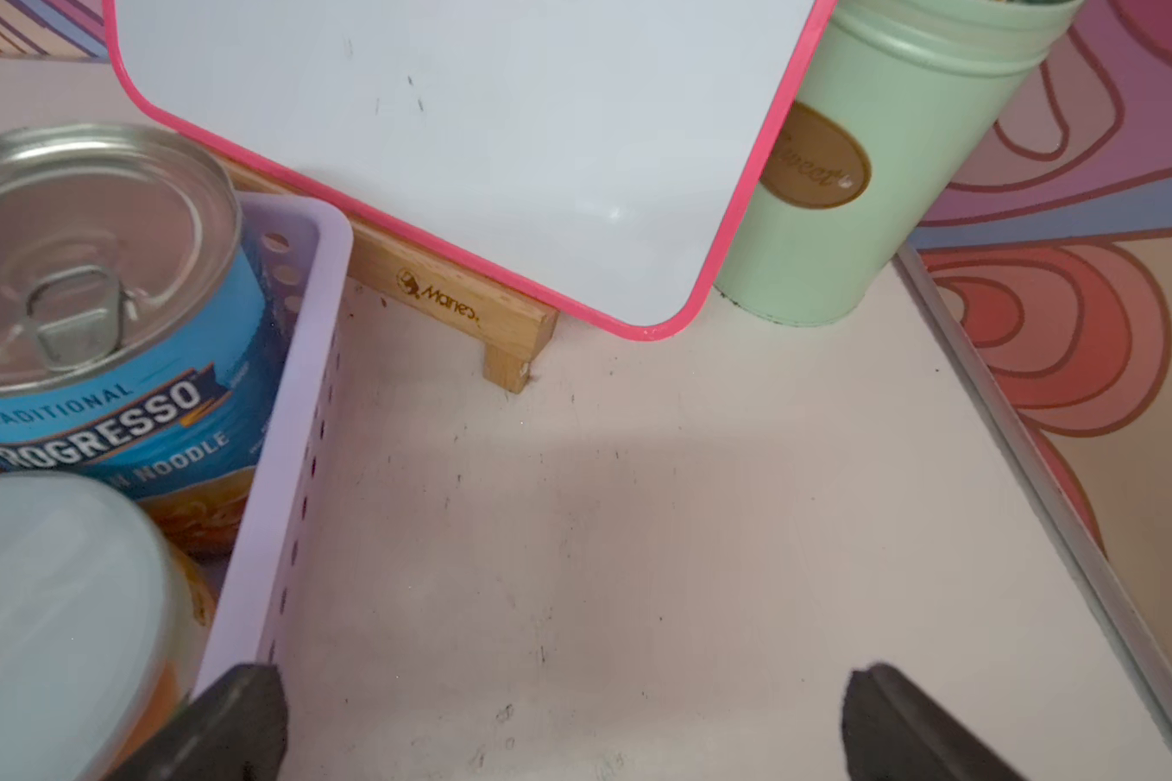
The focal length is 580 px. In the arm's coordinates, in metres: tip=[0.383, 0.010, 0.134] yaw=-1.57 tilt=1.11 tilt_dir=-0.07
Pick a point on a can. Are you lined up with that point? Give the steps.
Can: pixel (41, 282)
Where the gripper would land if lowered straight down: (521, 769)
Gap right in the image ≈ -0.128 m
Gap up in the image ≈ 0.080 m
Image right, in the arm's axes = (cos(yaw), sin(yaw)) = (cos(-1.57), sin(-1.57)) = (0.001, -1.000)
Image up, in the arm's axes = (-sin(yaw), cos(yaw)) = (1.000, 0.001)
Move = gap right * image right + gap up * image up = -0.128 * (0.001, -1.000) + 0.080 * (1.000, 0.001) = (0.080, 0.128) m
Goal = tip + move = (0.383, 0.010) + (0.080, 0.128) = (0.463, 0.138) m
Length of the move = sqrt(0.080^2 + 0.128^2) = 0.151 m
Lined up (within 0.02 m)? 0.151 >= 0.02, so no
